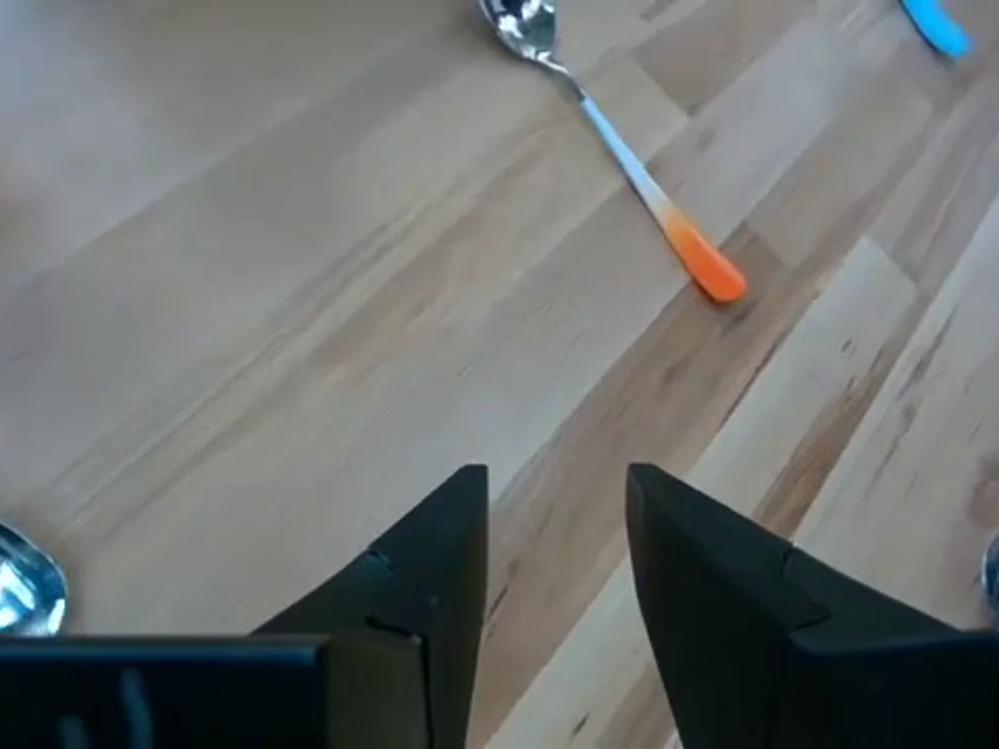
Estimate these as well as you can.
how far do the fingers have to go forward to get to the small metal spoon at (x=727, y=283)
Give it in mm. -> Around 158 mm
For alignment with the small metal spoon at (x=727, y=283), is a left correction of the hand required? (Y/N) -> N
